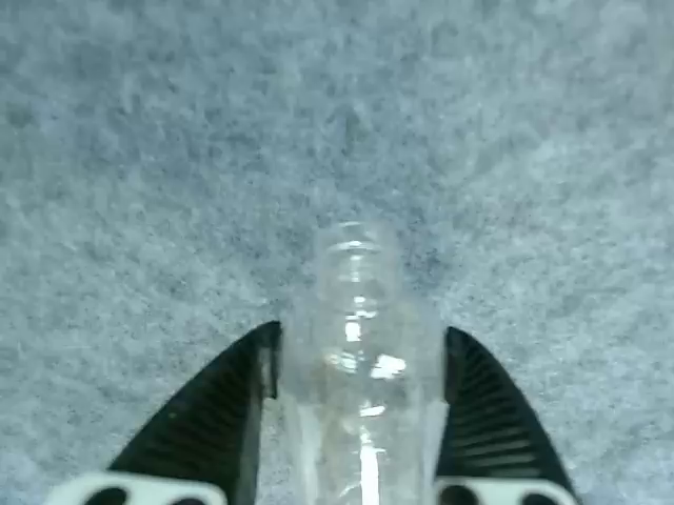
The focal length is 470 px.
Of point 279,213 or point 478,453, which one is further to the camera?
point 279,213

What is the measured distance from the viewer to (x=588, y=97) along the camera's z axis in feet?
0.34

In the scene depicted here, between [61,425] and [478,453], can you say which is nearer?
[478,453]

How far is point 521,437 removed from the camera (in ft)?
0.28

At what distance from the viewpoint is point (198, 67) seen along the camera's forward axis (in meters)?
0.11

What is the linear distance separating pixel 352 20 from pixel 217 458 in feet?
0.29

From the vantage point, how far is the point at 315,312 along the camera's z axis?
0.13 meters

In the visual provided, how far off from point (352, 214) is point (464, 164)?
3.0 centimetres

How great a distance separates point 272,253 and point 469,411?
0.07 meters

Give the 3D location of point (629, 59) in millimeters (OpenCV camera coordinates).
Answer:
(59, -41, 100)

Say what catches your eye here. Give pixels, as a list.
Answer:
- clear uncapped bottle (358, 305)

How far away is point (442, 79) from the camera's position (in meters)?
0.10

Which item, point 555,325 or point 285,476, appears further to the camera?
point 285,476

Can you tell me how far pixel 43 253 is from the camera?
0.446ft

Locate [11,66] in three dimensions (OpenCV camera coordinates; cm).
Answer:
(-8.0, -4.4, 11.2)

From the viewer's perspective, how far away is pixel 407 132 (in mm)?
111

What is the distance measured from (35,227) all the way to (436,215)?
110mm

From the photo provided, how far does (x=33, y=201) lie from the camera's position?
5.05 inches
